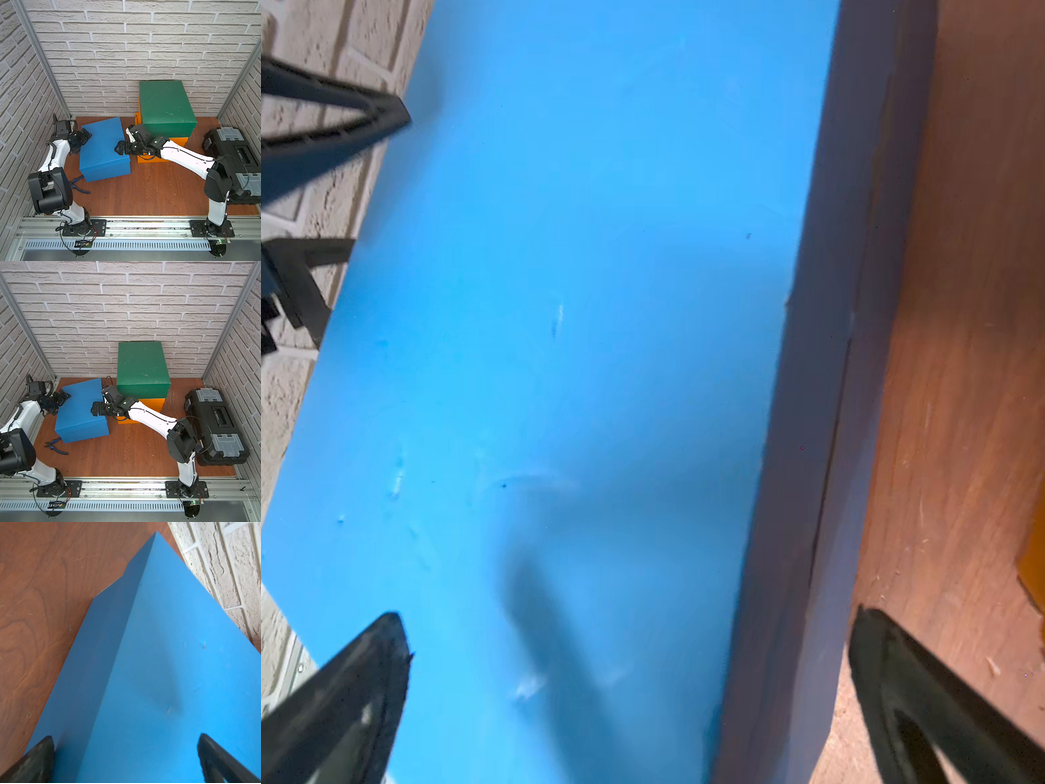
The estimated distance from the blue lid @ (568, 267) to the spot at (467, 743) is 12.1 centimeters.
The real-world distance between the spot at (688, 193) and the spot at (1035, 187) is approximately 20.6 centimeters.
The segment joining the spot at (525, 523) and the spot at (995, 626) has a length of 21.2 centimeters.
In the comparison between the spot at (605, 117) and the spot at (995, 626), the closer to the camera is the spot at (605, 117).
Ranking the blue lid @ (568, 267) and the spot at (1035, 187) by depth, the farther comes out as the spot at (1035, 187).
